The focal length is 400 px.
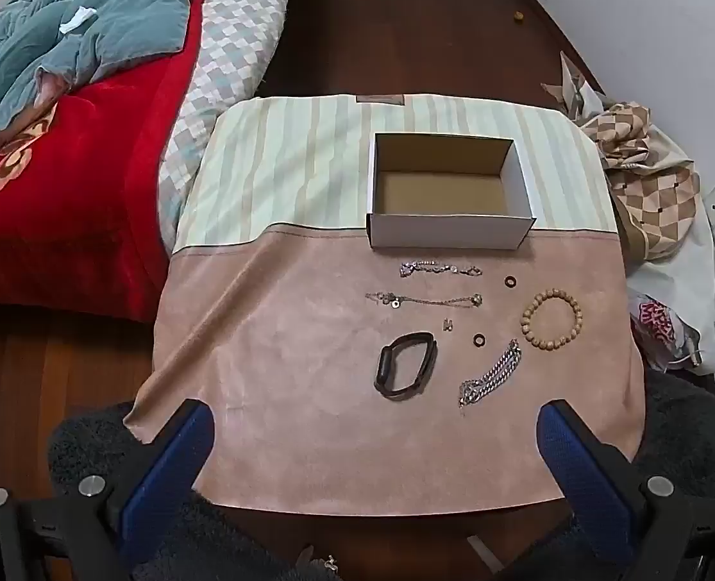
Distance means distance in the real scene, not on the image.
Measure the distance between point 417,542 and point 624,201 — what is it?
0.902 m

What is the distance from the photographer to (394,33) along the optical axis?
4.514 feet

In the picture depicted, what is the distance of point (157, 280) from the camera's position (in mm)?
570

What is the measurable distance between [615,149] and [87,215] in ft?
3.498

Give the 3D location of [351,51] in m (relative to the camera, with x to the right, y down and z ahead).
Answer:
(-0.033, -0.926, 1.326)

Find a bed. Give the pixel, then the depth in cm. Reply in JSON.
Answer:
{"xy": [50, 141], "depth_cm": 52.6}

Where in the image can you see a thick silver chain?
[489,381]

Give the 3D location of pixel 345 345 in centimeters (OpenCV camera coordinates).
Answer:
(-1.2, 5.9, 41.7)

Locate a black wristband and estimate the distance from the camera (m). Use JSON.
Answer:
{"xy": [404, 365], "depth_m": 0.407}

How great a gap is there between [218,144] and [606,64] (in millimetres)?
1346

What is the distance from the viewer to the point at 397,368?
1.331 ft

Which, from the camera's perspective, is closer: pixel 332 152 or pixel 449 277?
pixel 449 277

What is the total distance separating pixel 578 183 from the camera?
0.486 m

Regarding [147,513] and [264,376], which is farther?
[264,376]

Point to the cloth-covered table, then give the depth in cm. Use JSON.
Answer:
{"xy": [306, 365], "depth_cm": 41.0}

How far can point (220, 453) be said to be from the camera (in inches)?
14.76

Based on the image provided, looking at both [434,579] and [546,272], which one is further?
[434,579]

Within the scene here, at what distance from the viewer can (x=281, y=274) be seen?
0.449m

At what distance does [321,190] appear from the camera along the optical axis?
481 millimetres

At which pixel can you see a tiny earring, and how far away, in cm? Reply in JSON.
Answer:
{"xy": [447, 325], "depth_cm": 41.7}

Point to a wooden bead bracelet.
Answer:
(551, 317)

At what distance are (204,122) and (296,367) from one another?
0.413 m

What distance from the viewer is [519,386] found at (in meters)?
0.388
